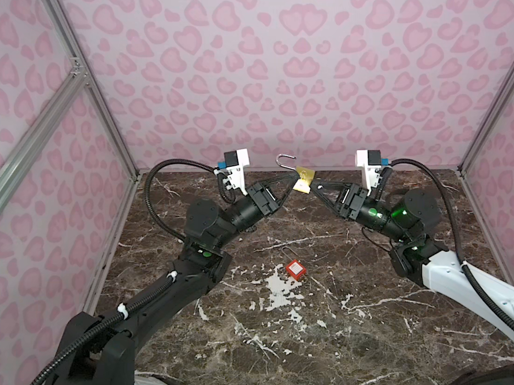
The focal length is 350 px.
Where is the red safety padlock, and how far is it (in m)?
(295, 269), 0.960 m
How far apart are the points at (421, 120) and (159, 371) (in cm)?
103.5
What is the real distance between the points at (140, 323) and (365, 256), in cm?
69.5
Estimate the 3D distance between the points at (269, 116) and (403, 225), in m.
0.638
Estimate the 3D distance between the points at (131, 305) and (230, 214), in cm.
22.9
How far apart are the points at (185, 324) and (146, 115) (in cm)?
64.2
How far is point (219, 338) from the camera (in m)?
0.864
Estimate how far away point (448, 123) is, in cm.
112.7
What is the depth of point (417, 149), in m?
1.209
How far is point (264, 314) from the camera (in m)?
0.899
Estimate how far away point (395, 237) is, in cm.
65.2
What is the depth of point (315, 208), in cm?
112.3
